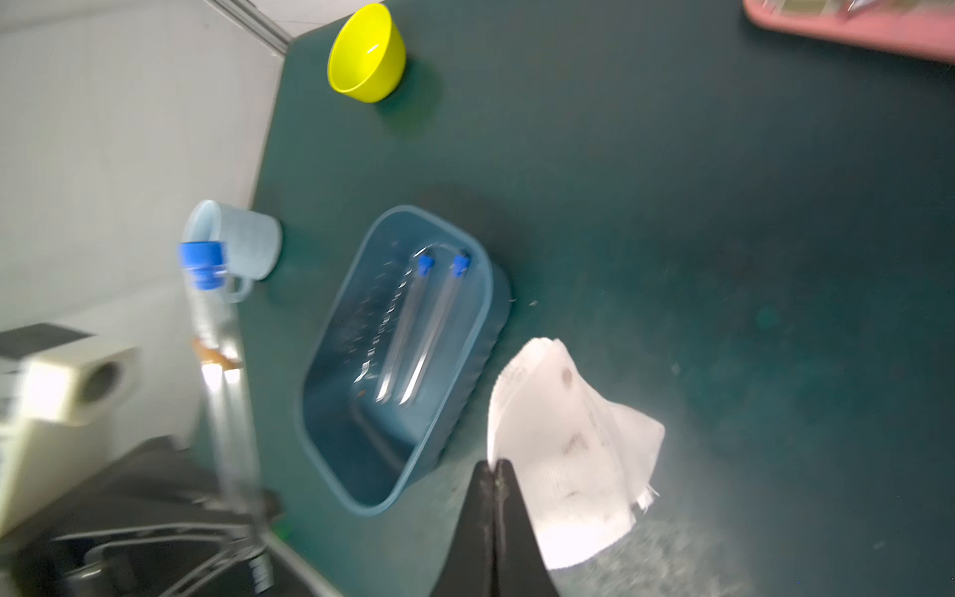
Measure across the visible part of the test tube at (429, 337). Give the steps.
True size ≈ 16.5 cm
Edge pixels: (403, 404), (463, 254)
Size in pixels = sqrt((463 - 403)^2 + (404 - 254)^2) = 162 px
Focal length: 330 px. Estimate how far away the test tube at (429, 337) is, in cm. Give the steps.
Depth = focal length * true size / size in pixels = 330 * 16.5 / 162 = 33.6 cm
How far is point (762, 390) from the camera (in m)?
0.23
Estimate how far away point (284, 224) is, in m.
0.55
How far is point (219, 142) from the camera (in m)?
0.58
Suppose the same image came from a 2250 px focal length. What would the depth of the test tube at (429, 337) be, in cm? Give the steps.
Depth = focal length * true size / size in pixels = 2250 * 16.5 / 162 = 229.2 cm
